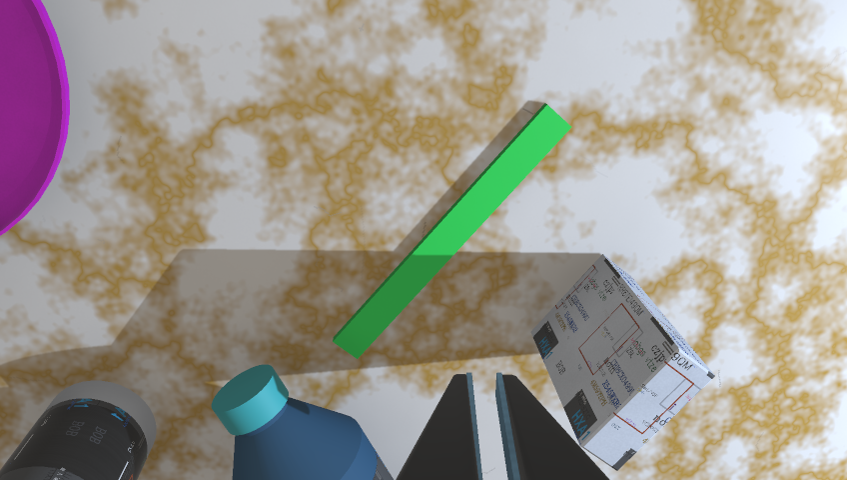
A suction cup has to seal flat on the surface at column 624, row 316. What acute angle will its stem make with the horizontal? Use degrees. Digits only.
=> 0
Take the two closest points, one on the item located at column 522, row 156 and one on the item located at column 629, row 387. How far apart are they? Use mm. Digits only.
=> 54
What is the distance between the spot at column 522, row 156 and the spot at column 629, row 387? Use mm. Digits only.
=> 107
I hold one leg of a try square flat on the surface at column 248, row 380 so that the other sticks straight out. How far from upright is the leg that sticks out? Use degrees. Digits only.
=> 90
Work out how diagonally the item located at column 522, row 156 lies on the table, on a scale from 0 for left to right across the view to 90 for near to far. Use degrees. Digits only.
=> 49
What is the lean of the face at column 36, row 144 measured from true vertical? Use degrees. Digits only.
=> 90
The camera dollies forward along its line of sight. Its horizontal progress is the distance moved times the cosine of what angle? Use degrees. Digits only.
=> 69
